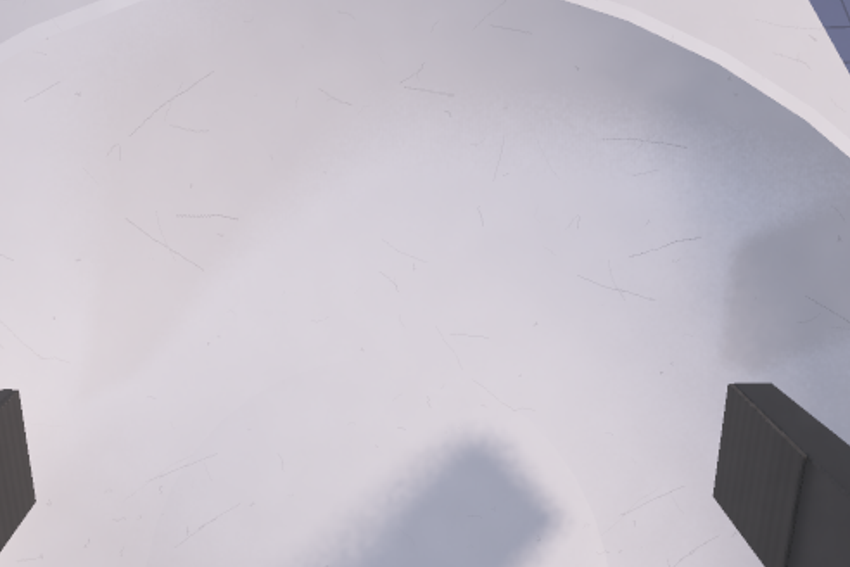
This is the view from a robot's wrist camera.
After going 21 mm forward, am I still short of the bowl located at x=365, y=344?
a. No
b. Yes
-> b
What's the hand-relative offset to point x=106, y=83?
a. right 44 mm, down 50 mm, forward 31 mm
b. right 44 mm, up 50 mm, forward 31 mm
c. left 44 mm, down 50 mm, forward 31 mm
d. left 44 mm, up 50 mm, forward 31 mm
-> d
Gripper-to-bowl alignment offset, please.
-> left 1 mm, up 2 mm
